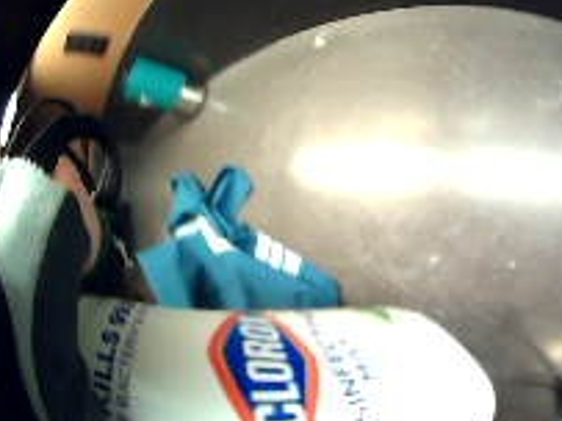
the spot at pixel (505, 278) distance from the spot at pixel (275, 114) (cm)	31.3
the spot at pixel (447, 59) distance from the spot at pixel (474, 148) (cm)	9.8
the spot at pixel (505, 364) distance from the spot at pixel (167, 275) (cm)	46.4
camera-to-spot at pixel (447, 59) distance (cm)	14.5
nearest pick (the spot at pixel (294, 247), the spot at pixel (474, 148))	spot at pixel (474, 148)
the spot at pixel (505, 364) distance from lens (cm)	10.4
